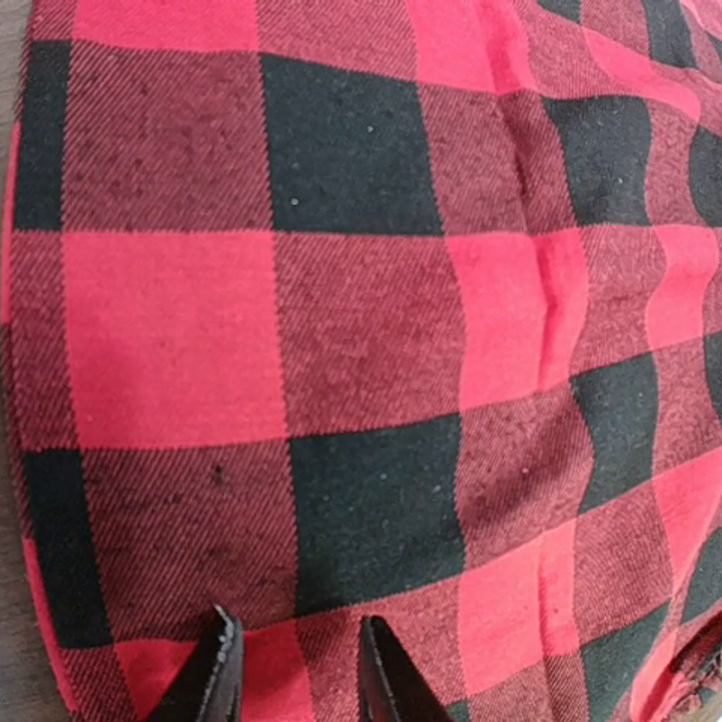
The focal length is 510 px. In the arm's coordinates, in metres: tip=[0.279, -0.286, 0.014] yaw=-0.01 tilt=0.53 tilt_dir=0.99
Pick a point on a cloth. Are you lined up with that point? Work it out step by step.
Cloth: pixel (382, 286)
Spot straight below the gripper: (294, 632)
Gap right in the picture ~ 0.017 m
Gap up in the picture ~ 0.071 m
Picture right, in the arm's axes = (cos(yaw), sin(yaw)) = (cos(-0.01), sin(-0.01)) = (1.000, -0.010)
Picture up, in the arm's axes = (-sin(yaw), cos(yaw)) = (0.010, 1.000)
Move = gap right * picture right + gap up * picture up = 0.017 * (1.000, -0.010) + 0.071 * (0.010, 1.000) = (0.018, 0.071) m
Goal = tip + move = (0.279, -0.286) + (0.018, 0.071) = (0.297, -0.215) m
Length of the move = sqrt(0.018**2 + 0.071**2) = 0.073 m
Lined up (within 0.02 m)? 0.073 >= 0.02, so no
